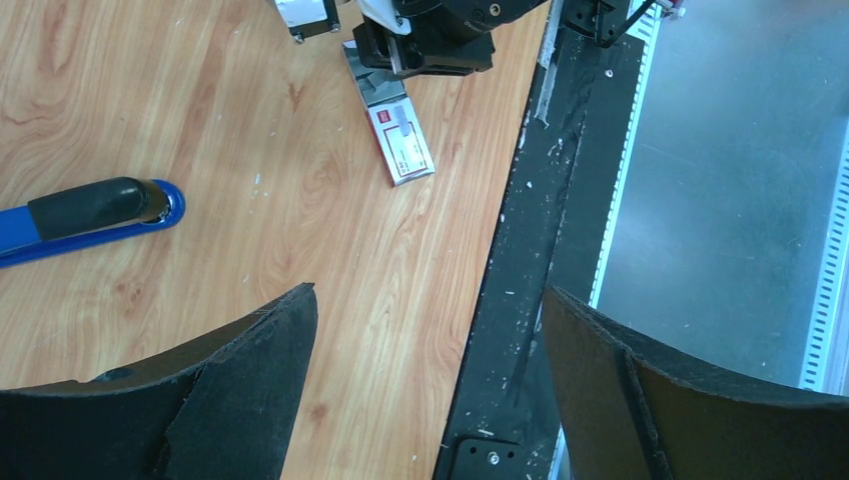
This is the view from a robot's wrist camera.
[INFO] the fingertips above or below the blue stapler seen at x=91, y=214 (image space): Below
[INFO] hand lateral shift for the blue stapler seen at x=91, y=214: Left by 20.4 centimetres
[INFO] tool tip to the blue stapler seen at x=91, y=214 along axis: 9.5 centimetres
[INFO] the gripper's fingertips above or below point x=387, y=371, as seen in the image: Above
